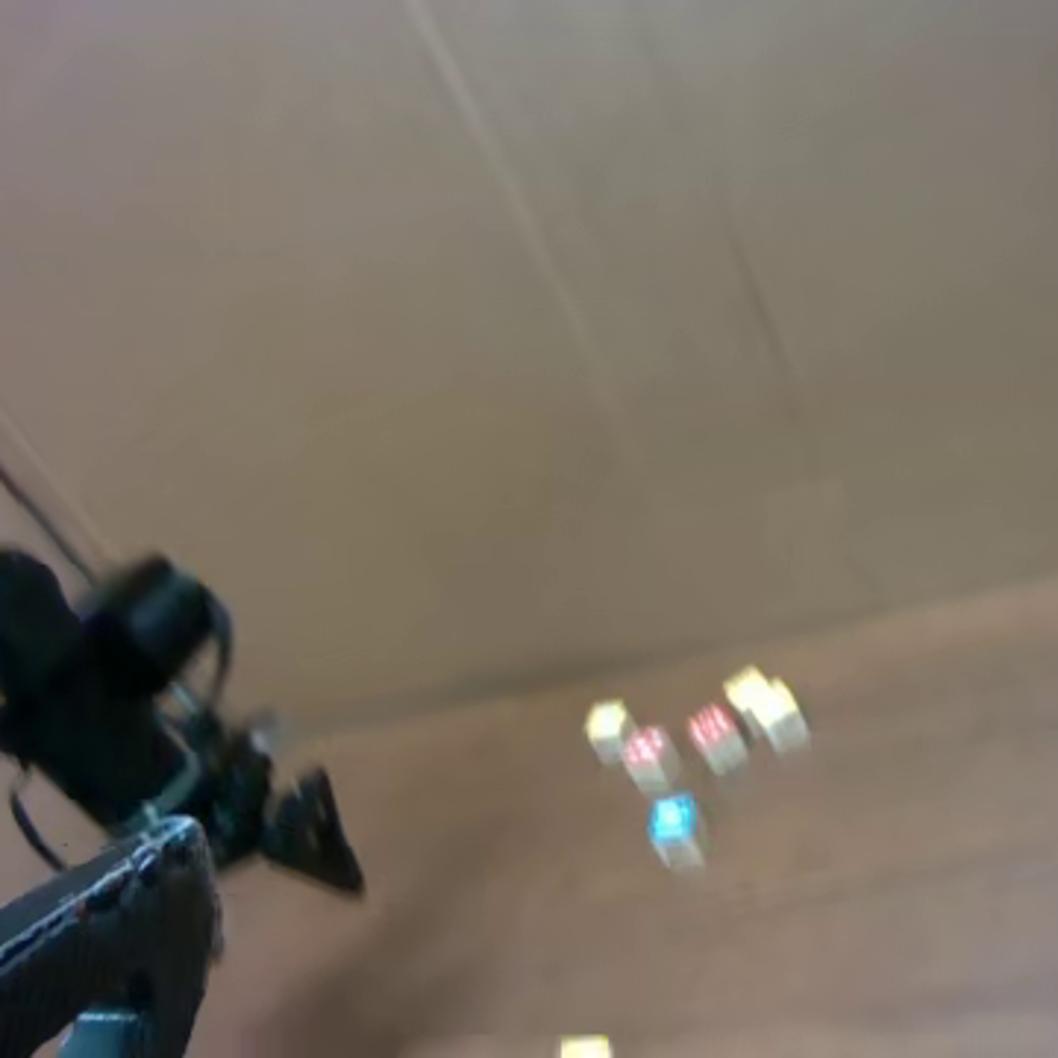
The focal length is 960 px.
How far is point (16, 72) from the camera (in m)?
0.747
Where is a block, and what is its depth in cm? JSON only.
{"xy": [715, 733], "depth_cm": 72.5}
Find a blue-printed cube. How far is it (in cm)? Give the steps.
Pixel: (674, 833)
Edges: (673, 795), (678, 868)
Size in pixels = √((678 - 673)² + (868 - 795)²) = 73 px
True size ≈ 5.4 cm
Distance from the camera = focal length × true size / size in pixels = 960 × 5.4 / 73 = 71.0 cm
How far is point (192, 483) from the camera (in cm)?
94.5
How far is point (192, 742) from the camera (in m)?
0.538
